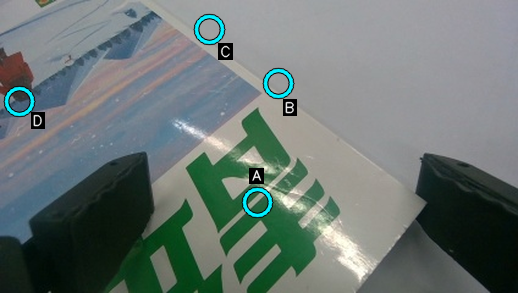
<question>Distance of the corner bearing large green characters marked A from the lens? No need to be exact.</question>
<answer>about 9 centimeters</answer>
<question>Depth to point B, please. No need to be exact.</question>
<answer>about 14 centimeters</answer>
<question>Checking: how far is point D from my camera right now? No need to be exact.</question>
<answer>about 13 centimeters</answer>
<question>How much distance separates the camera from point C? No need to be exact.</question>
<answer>about 17 centimeters</answer>
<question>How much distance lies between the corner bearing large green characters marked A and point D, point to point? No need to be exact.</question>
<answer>about 13 centimeters</answer>
